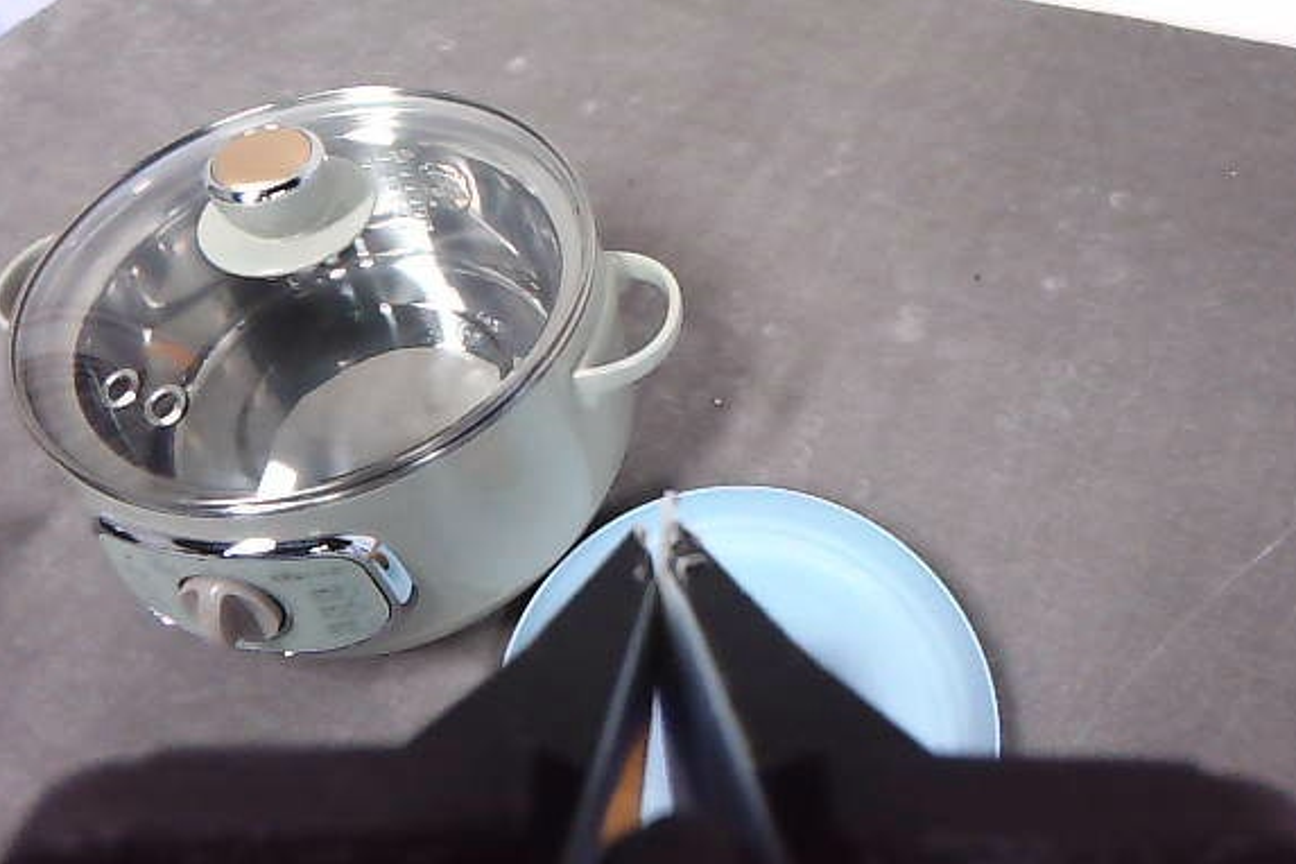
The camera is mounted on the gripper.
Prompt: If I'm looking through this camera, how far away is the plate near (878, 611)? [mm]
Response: Close to 445 mm.

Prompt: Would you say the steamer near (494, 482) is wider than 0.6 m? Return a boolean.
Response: false

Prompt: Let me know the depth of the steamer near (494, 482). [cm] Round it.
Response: The depth is 40 cm.

